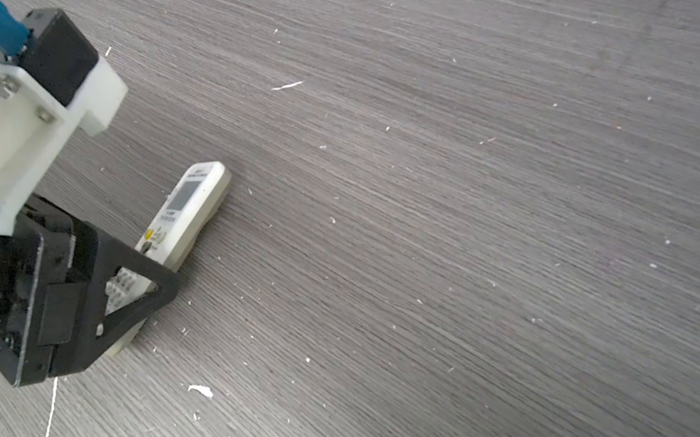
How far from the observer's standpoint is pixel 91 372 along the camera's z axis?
0.790 ft

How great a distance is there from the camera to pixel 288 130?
31.3 centimetres

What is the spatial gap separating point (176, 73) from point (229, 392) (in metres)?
0.252

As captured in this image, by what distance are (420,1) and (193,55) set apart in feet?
0.590

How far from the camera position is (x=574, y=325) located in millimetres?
245

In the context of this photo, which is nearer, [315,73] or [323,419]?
[323,419]

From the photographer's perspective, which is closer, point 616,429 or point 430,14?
point 616,429

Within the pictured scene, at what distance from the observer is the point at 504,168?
287 millimetres

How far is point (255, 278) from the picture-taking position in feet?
0.866

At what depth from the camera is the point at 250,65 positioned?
34.4 centimetres

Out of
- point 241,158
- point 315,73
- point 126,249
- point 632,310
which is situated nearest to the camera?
point 126,249

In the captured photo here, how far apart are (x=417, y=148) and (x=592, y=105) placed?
0.316 ft

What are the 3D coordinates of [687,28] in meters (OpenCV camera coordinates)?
(0.184, -0.099, 0.319)

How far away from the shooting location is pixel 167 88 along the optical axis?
1.127 ft

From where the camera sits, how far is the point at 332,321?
25.0 cm

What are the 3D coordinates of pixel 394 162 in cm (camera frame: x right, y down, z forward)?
(2.4, -3.2, 29.4)

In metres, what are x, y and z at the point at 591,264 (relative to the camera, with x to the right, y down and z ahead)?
(0.117, 0.024, 0.258)

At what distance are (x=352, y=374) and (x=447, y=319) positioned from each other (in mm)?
58

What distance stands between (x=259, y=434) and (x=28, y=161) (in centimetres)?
17.4

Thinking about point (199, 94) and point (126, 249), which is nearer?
point (126, 249)

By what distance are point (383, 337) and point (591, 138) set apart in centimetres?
15.8

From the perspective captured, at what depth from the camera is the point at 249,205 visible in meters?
0.287

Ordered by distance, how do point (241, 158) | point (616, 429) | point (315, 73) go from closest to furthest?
point (616, 429) < point (241, 158) < point (315, 73)
